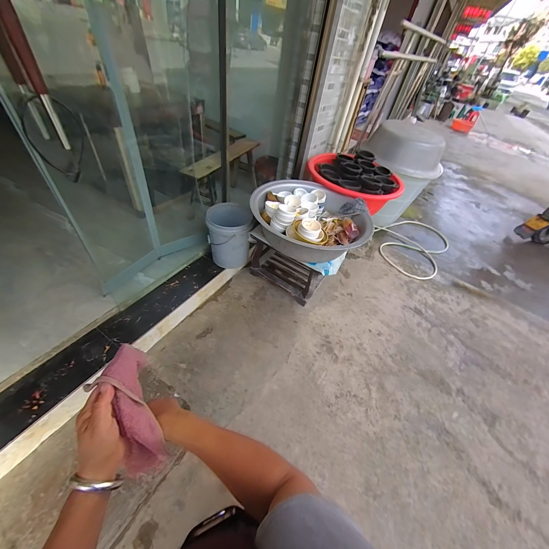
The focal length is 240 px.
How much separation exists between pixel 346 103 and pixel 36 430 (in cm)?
293.1

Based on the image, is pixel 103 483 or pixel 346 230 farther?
pixel 346 230

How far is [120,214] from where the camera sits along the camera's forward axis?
70.58 inches

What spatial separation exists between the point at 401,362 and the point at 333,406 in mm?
616

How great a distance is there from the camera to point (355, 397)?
56.28 inches

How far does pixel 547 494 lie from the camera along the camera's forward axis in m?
1.278

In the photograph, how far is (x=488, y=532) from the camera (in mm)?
1119

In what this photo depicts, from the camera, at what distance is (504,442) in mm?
1422

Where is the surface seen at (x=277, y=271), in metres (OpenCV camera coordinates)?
(0.022, -0.025, 1.966)

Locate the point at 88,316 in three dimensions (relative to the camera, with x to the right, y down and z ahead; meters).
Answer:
(-1.043, 0.237, 1.331)

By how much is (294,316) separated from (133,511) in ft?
4.145

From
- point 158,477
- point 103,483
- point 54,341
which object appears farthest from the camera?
point 54,341

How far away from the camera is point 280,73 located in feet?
5.736

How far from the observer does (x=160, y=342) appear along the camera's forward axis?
1.470 metres

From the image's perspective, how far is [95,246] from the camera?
171.7 centimetres

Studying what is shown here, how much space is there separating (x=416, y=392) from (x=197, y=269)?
5.500 ft

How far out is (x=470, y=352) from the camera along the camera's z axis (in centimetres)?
177.5

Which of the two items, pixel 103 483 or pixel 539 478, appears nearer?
pixel 103 483

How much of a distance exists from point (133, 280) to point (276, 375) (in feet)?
3.488

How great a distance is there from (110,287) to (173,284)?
343 mm

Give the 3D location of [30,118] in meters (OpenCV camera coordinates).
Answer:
(-0.812, -0.520, 0.793)

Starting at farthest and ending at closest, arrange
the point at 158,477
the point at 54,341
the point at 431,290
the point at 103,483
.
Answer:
the point at 431,290 → the point at 54,341 → the point at 158,477 → the point at 103,483
